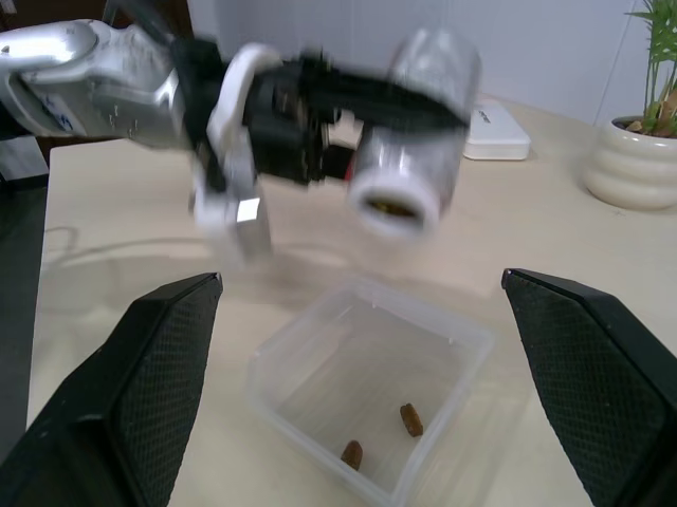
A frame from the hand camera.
Camera-to-point x=606, y=444 range in cm? Return JSON.

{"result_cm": 6.6}

how far away is point x=253, y=74 from the camera in this shot
Answer in cm. Return JSON.

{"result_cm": 19.0}

Calculate the distance from point x=65, y=252 to point x=606, y=444. Answer in cm. Return JSON.

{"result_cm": 43.4}

Identify whichever of point x=288, y=412 and point x=369, y=149 lies farther from the camera. Return JSON.

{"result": "point x=288, y=412"}

Depth of point x=195, y=125 from the viewer in cm? Return JSON.

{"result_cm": 20.3}

Camera-to-point x=65, y=252 range in cm? Return JSON.

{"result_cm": 38.6}

